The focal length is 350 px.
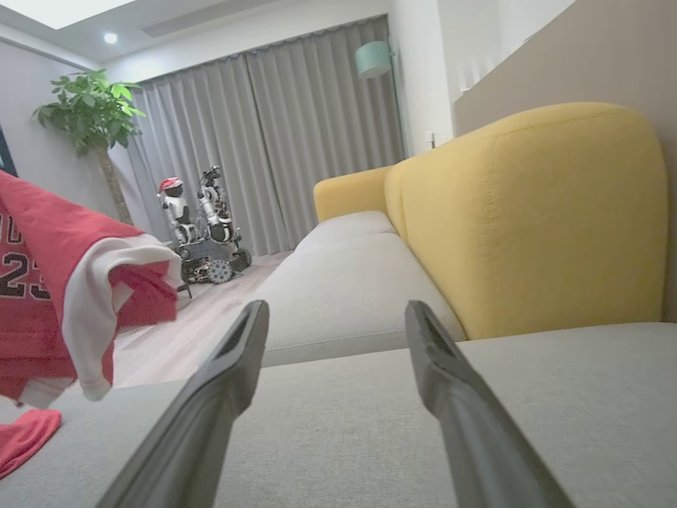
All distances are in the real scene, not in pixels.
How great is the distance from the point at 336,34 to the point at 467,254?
364.2cm

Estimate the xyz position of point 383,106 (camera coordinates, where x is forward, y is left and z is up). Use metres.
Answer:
(3.619, -0.450, 1.479)

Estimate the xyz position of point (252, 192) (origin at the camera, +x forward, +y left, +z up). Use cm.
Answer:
(385.7, 93.7, 67.1)

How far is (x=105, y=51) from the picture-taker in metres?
3.46

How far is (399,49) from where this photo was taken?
302.3cm

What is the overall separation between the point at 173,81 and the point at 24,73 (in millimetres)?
1308

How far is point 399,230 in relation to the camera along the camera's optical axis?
6.048 feet

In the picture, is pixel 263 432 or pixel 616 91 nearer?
pixel 263 432

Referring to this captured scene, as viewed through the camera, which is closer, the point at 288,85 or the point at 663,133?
the point at 663,133

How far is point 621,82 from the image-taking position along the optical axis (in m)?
0.63

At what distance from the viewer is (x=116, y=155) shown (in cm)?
360.8

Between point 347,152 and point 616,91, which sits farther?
point 347,152

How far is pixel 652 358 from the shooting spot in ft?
1.22

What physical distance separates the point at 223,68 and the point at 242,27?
1.388ft

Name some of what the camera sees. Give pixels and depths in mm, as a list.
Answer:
- plant (93, 113): 2975 mm
- yellow backrest (529, 212): 545 mm

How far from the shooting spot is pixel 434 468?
27.2 cm

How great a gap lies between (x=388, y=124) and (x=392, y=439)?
3.67m

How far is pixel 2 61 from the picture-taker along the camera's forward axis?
100.79 inches
